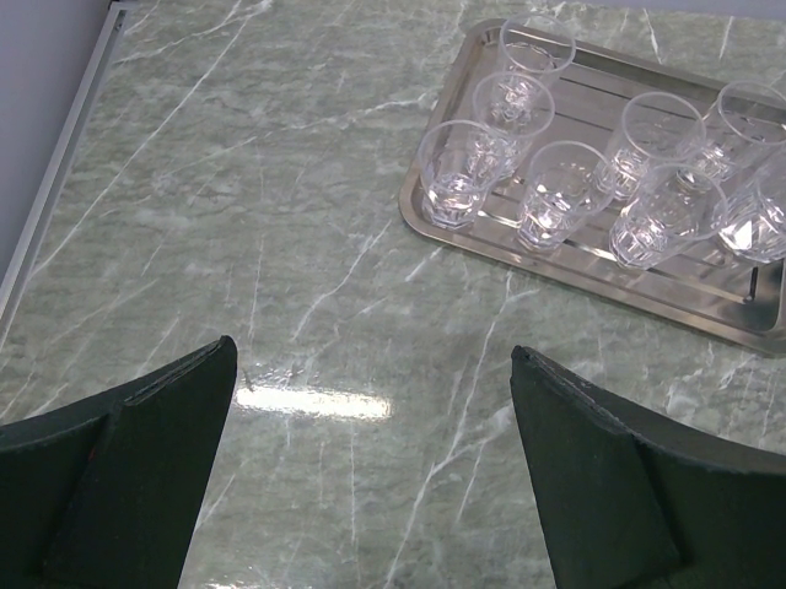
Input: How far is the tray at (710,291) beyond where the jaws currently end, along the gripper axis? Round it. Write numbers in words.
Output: seven inches
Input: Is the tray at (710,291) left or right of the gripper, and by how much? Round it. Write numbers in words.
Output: right by eleven inches
